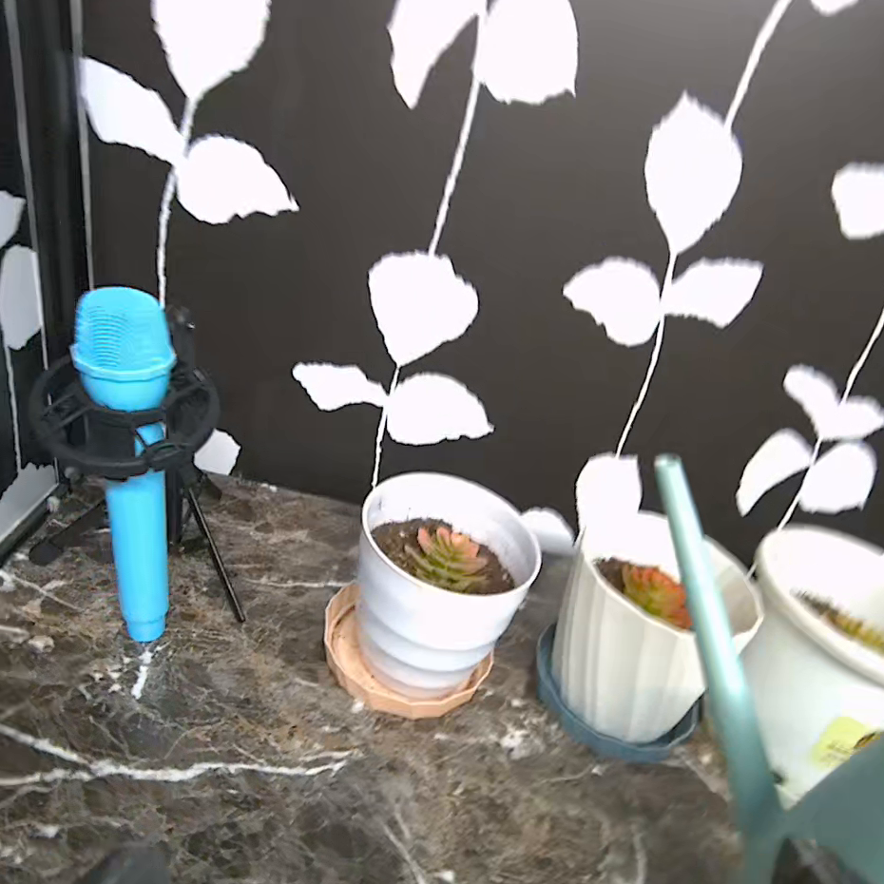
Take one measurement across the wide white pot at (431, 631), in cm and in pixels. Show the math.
Physical span ≈ 15.4 cm
Edges: (442, 693), (454, 476)
Span in the image = √((454 - 442)² + (693 - 476)²) = 217 px
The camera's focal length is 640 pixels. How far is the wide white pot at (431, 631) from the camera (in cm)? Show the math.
Distance = focal length · physical span / span in the image = 640 · 15.4 / 217 = 45.4 cm
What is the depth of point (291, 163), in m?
0.525
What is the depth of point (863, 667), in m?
0.415
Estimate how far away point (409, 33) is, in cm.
48.1
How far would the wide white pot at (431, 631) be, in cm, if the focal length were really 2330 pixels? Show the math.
Distance = focal length · physical span / span in the image = 2330 · 15.4 / 217 = 165.4 cm
